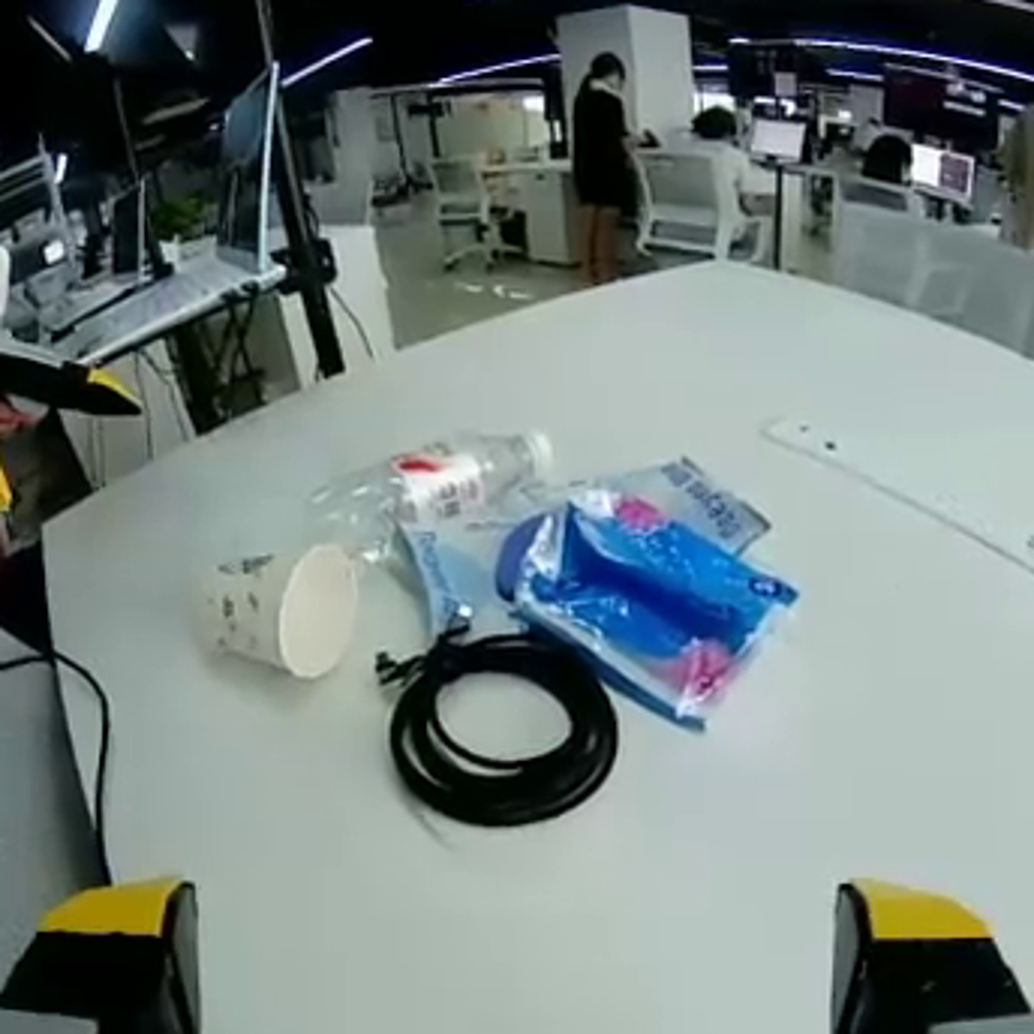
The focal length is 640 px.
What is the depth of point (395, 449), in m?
0.542
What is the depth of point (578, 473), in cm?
47.7
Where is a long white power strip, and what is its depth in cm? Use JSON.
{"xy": [846, 452], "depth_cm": 47.0}
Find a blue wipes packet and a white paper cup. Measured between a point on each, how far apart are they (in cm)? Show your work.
Blue wipes packet: pixel (620, 578), depth ~ 33.7 cm
White paper cup: pixel (278, 611), depth ~ 31.2 cm
Gap in the image plane ~ 18.0 cm
Depth gap = 33.7 - 31.2 = 2.5 cm
Straight-line distance = sqrt(gap in the image plane**2 + depth gap**2) = sqrt(18.0**2 + 2.5**2) = 18.2 cm
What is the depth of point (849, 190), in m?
1.958
